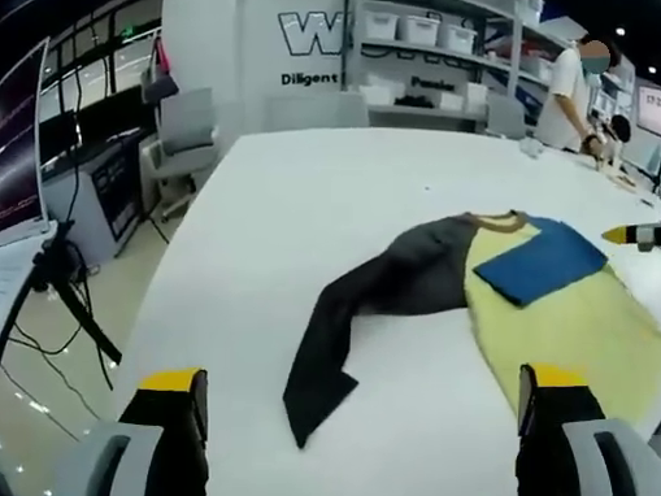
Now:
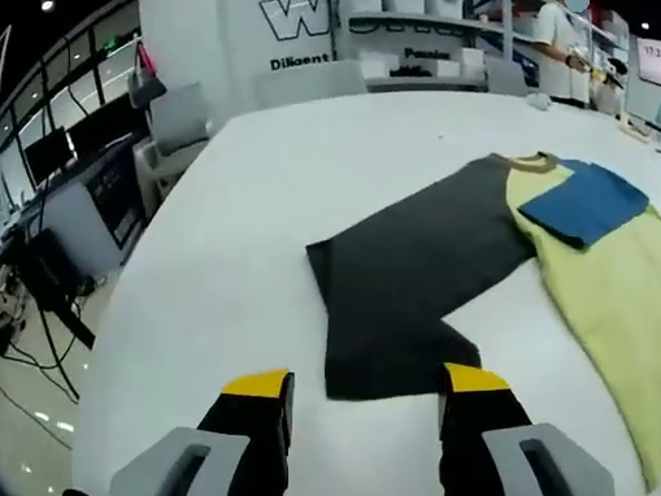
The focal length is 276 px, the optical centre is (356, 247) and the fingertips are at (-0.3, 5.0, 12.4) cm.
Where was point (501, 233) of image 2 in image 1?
[454, 286]
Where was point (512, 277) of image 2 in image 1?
[448, 322]
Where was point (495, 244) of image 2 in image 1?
[445, 295]
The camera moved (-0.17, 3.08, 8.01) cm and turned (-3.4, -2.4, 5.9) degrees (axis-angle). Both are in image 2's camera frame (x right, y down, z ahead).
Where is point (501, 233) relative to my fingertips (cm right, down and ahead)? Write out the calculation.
Match in image 1: (454, 286)
Lens distortion: too large to triangulate
Estimated depth ~ 22.7 cm
Right of the camera ~ 13.2 cm
Down from the camera ~ -1.4 cm
From the fingertips = (right, down, depth) - fingertips = (13.2, -1.4, 22.7) - (-0.3, 5.0, 12.4) = (13.5, -6.4, 10.3) cm
Between the fingers? no
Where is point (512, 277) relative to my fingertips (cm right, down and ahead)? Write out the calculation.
Match in image 1: (448, 322)
Lens distortion: too large to triangulate
Estimated depth ~ 19.2 cm
Right of the camera ~ 12.2 cm
Down from the camera ~ 2.3 cm
From the fingertips = (right, down, depth) - fingertips = (12.2, 2.3, 19.2) - (-0.3, 5.0, 12.4) = (12.5, -2.7, 6.8) cm
Between the fingers? no
